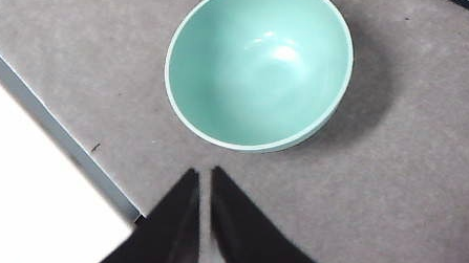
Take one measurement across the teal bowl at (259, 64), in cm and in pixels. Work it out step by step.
Real size ≈ 11.6 cm
Edges: (165, 64), (352, 64)
Apparent size = 352 − 165 = 187 px
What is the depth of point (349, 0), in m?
0.355
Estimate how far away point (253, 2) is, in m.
0.330
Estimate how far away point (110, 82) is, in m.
0.390
